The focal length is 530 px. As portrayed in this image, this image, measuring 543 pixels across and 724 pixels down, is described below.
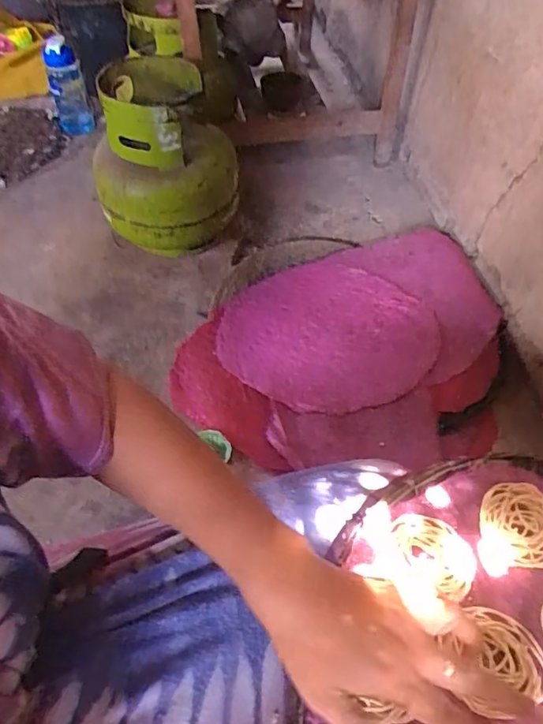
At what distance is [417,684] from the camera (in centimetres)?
32.0

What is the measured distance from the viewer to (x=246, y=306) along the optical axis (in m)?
0.89

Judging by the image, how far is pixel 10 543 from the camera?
30.1 centimetres

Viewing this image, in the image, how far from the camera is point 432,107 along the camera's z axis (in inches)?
42.12

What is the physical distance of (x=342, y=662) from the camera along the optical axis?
31.3cm

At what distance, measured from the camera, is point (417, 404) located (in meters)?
0.79

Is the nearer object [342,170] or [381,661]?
[381,661]

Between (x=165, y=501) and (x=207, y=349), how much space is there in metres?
0.49

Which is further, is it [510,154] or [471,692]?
[510,154]

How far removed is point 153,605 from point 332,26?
1507 mm

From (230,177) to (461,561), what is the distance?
2.234 feet

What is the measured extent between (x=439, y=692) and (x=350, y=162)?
1.07 m

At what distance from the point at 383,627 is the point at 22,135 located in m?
1.25

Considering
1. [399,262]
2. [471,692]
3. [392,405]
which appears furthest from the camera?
[399,262]

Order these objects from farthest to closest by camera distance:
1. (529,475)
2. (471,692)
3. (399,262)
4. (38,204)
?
(38,204), (399,262), (529,475), (471,692)

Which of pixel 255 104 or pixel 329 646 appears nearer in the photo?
pixel 329 646

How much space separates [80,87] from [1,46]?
0.44 metres

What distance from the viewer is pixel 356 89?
1371 mm

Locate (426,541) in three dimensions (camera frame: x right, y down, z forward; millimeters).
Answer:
(123, 143, 423)

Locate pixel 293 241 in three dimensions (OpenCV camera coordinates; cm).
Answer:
(4.3, -23.7, 104.9)

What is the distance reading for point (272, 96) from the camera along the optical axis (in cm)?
108.0

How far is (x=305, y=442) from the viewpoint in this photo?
29.84 inches

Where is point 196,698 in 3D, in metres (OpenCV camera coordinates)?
(-0.054, 0.243, 0.385)
